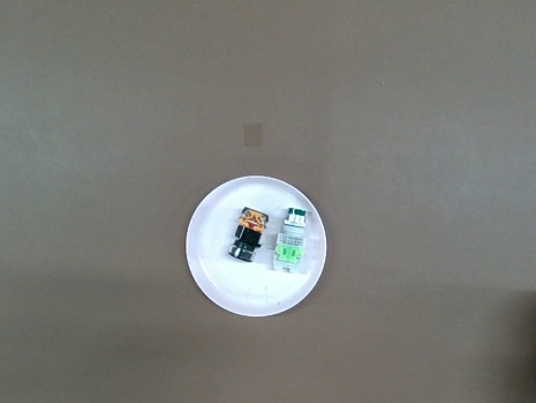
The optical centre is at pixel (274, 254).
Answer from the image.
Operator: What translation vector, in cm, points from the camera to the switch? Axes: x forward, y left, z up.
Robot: (57.3, 3.3, 2.6)
